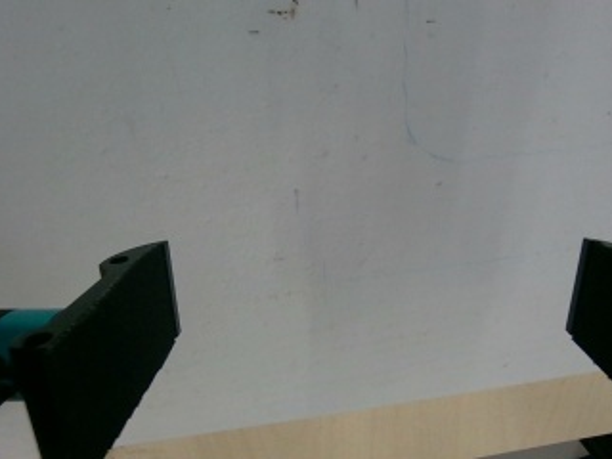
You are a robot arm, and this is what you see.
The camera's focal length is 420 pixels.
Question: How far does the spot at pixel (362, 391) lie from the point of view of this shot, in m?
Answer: 0.309 m.

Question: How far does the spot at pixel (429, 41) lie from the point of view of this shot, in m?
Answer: 0.211 m.

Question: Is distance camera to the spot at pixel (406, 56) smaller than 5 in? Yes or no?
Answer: No.

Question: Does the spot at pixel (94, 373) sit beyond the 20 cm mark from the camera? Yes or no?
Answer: No.

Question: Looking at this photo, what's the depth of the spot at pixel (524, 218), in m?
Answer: 0.260 m.

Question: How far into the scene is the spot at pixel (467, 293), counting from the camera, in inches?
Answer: 11.0 in.

